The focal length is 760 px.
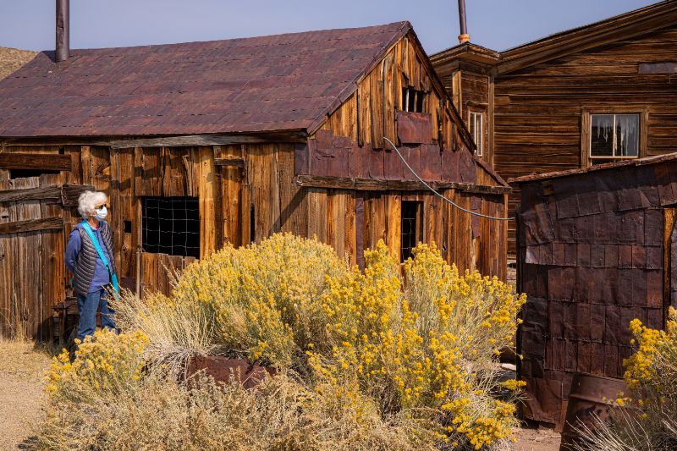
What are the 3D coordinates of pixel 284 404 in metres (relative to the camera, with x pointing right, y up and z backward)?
(-0.43, -1.43, -6.05)

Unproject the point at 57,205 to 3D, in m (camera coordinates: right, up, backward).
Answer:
(-4.30, 0.31, -11.58)

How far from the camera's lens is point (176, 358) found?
7.31 meters

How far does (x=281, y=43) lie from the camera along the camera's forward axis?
12898 mm

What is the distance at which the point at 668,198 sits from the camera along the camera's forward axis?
694 cm

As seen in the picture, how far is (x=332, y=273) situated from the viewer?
25.8ft

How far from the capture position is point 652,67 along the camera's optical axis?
15625 millimetres

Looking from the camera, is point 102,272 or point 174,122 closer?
point 102,272

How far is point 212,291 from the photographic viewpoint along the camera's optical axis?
25.6 ft

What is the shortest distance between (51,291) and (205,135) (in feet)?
11.7

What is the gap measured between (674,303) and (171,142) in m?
6.91

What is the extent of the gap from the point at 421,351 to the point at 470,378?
740 millimetres

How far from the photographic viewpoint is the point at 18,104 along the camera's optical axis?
523 inches

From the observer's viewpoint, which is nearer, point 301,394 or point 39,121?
point 301,394

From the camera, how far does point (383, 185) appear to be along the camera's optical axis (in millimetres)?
11359

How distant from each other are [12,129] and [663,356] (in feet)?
34.6

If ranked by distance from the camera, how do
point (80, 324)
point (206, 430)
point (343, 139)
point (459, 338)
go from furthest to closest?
point (343, 139) > point (80, 324) > point (459, 338) > point (206, 430)

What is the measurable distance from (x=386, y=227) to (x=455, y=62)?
6.59 m

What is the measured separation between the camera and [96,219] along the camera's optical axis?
9.03 meters

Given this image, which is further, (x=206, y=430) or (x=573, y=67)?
(x=573, y=67)

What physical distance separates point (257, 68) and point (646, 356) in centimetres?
816

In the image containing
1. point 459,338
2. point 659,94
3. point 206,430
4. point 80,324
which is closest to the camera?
point 206,430

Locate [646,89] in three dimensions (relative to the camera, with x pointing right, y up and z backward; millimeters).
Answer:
(6364, 2819, -15688)
